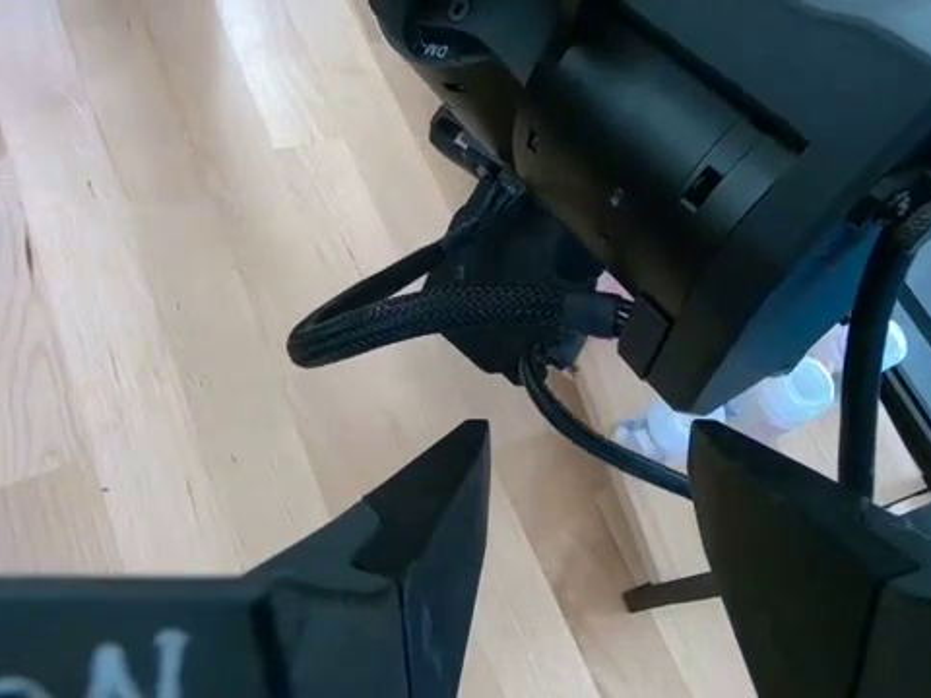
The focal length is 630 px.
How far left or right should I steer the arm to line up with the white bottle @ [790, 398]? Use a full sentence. With respect to the gripper tips, the lateral displacement of the white bottle @ [790, 398] is 12.1 centimetres right.
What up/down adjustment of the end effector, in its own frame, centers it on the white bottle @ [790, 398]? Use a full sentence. For the arm to point straight at the white bottle @ [790, 398], its up/down shift in the tool frame is 7.9 centimetres down.
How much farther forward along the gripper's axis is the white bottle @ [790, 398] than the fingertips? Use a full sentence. The approach depth from the fingertips to the white bottle @ [790, 398] is about 18.8 centimetres.
